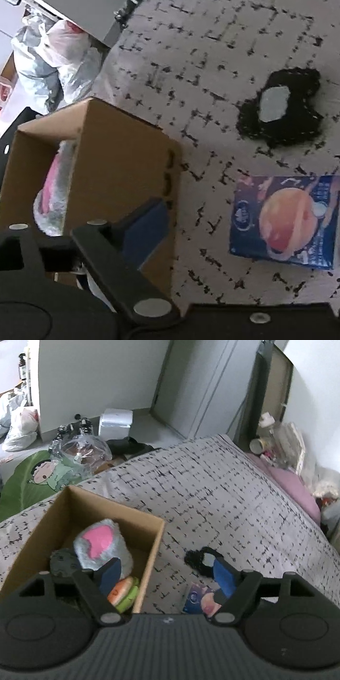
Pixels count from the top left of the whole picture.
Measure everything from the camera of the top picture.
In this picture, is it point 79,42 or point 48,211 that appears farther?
point 79,42

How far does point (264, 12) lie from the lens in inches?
10.14

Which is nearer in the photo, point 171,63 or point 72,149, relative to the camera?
point 72,149

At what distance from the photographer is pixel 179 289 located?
0.251 m

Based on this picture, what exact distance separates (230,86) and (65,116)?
0.417ft

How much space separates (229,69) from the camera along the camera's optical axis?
0.269 meters

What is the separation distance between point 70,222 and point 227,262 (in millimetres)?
101

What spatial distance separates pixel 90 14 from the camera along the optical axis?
1.189m

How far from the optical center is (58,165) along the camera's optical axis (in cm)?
26.2

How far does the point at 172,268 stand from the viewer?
26.2 centimetres

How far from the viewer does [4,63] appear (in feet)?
7.059

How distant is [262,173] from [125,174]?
0.089 meters

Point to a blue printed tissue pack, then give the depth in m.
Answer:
[289, 222], 0.179 m

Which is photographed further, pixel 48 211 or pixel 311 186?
pixel 48 211

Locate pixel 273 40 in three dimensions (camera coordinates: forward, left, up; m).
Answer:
(0.244, -0.074, 0.094)

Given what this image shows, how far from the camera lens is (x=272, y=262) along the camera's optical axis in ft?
0.666

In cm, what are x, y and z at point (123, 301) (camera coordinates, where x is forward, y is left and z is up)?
(6.5, 1.0, -2.5)

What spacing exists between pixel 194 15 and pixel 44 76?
1.255 metres
